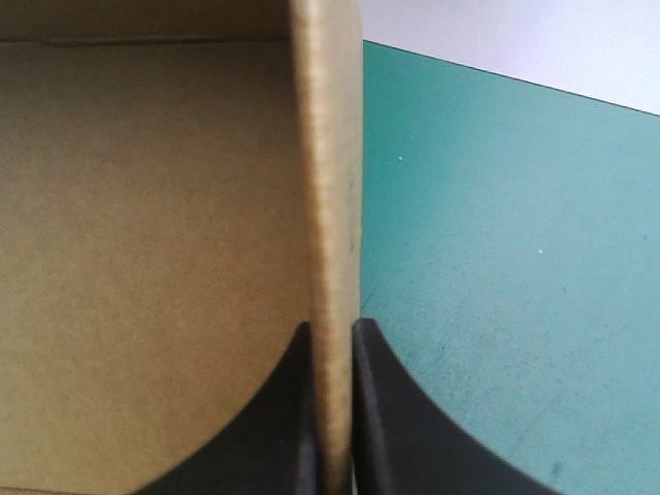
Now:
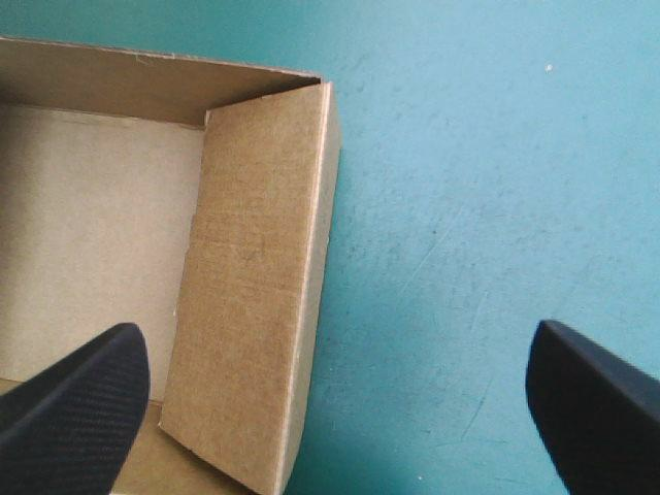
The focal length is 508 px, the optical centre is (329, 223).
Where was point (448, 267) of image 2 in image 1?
[449, 376]
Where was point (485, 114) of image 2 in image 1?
[491, 273]
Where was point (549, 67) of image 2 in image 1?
[540, 251]
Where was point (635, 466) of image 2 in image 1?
on the gripper
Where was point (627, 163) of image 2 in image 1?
[595, 325]
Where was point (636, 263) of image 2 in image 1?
[597, 402]
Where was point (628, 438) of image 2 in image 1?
on the gripper
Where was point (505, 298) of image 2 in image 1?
[491, 408]
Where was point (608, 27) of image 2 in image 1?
[587, 230]
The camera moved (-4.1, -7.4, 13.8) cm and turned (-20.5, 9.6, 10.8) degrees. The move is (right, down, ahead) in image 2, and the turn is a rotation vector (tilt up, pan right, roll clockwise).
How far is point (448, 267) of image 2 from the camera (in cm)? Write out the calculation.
Match in image 1: (449, 376)
Lens distortion: small
Without the rotation = (449, 376) rotated by (20.5, -9.6, -10.8) degrees = (367, 173)
Shift in y = 173 - 267 = -94 px
Pixels from centre = 173 - 223 = -50 px
Depth = (focal length × move down - pixels from centre × move ahead) / shift = (508 × (-7.4) - (-50) × 13.8) / (-94) = (-3759.2 - (-690)) / (-94) = -3069.2 / (-94) = 32.7 cm
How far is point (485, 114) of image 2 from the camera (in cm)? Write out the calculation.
Match in image 1: (491, 273)
Lens distortion: small
Without the rotation = (491, 273) rotated by (20.5, -9.6, -10.8) degrees = (394, 67)
Shift in x = 394 - 485 = -91 px
Pixels from centre = 394 - 329 = 65 px
Depth = (focal length × move right - pixels from centre × move ahead) / shift = (508 × (-4.1) - 65 × 13.8) / (-91) = (-2082.8 - 897) / (-91) = -2979.8 / (-91) = 32.7 cm
